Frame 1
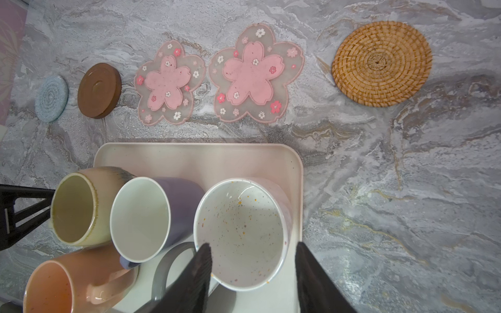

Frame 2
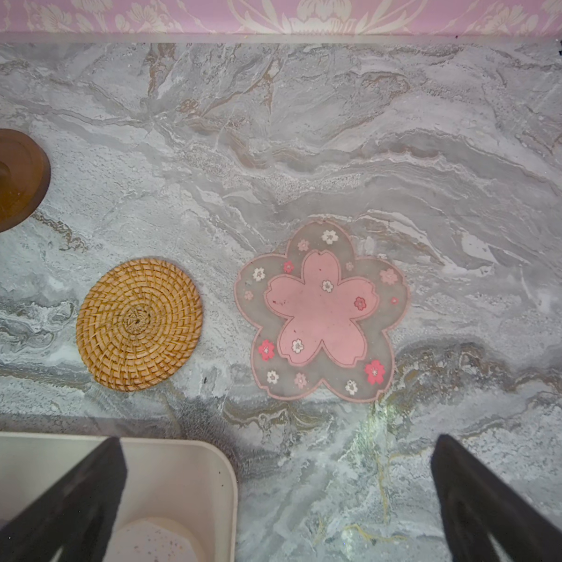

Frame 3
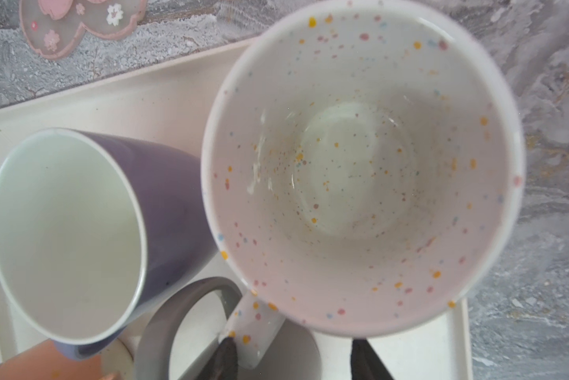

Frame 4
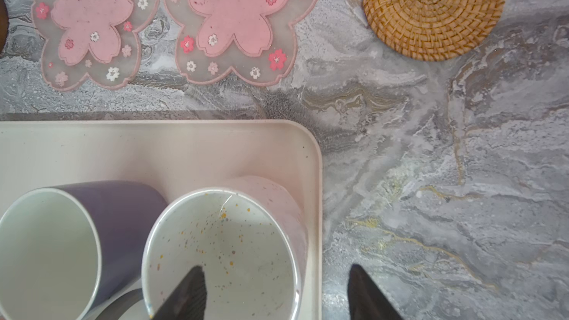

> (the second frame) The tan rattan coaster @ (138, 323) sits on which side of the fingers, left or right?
Left
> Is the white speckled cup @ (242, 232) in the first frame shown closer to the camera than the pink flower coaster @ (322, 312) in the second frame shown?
Yes
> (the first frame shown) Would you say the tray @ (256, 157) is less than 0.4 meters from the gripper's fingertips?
Yes
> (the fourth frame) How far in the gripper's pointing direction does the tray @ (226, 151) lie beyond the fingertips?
Approximately 0.144 meters
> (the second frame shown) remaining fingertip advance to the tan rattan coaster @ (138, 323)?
Approximately 0.166 meters
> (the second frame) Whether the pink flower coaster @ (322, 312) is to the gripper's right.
Yes
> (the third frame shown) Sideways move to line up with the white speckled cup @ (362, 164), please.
0.041 meters right
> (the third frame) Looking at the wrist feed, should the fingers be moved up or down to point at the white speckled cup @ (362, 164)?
Up
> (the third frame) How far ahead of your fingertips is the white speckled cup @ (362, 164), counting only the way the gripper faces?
Approximately 0.079 meters
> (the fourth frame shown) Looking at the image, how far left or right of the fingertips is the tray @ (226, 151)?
0.041 meters left
